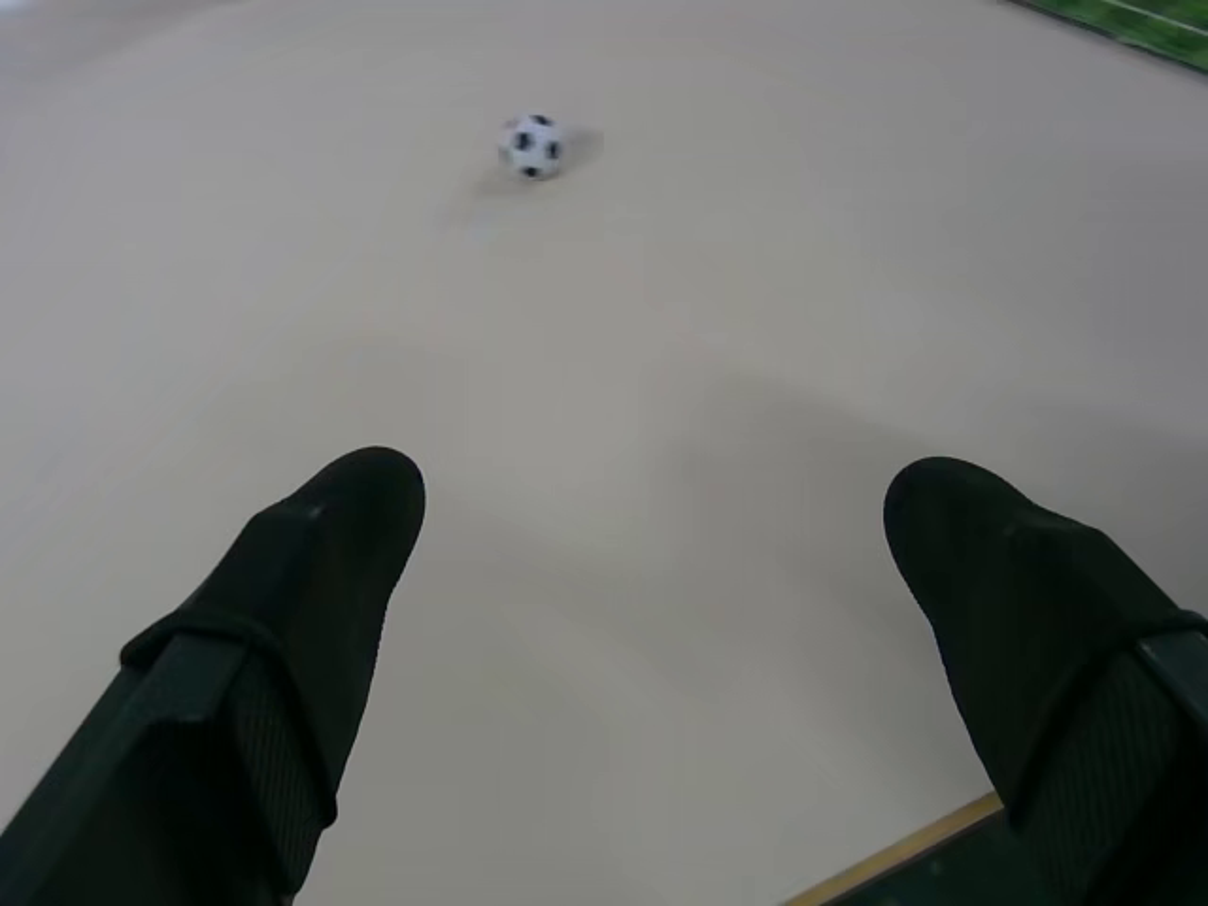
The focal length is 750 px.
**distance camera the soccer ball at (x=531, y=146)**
about 12 inches

